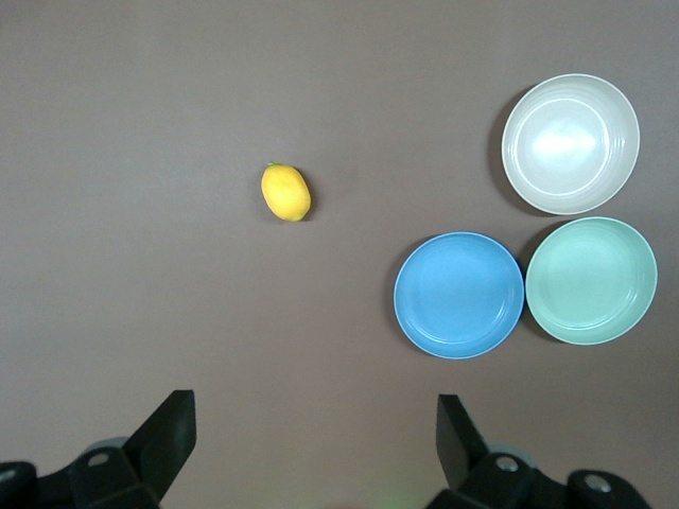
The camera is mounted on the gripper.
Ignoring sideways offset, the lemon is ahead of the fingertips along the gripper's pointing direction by 16.4 inches.
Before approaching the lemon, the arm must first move 2.8 inches to the left and 5.0 inches up.
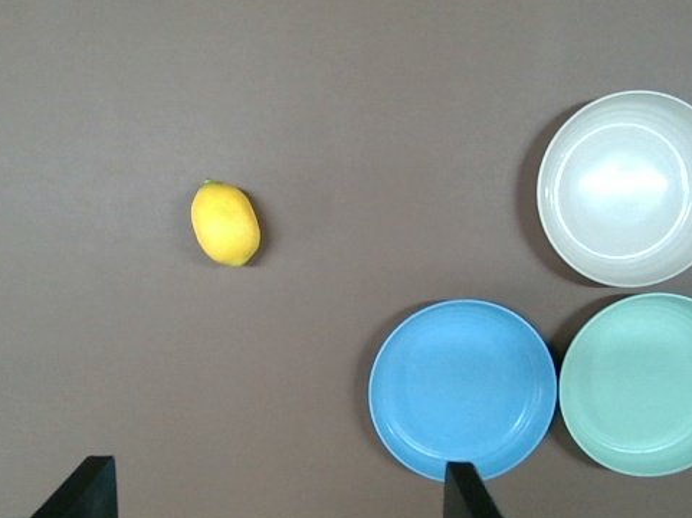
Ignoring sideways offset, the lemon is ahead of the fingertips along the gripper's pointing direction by 14.9 inches.
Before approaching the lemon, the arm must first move 3.1 inches to the left and 3.3 inches up.
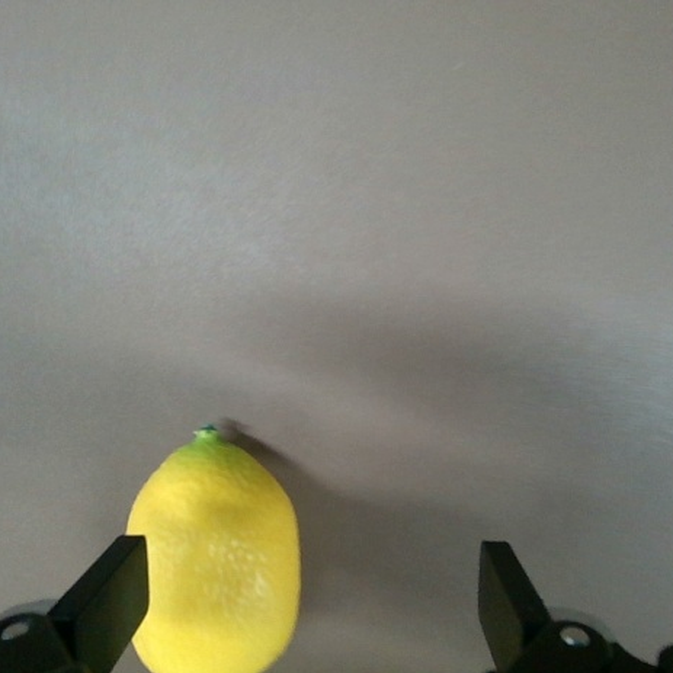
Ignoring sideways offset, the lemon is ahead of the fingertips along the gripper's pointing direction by 0.7 inches.
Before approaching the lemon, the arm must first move 1.4 inches to the left and 0.4 inches up.
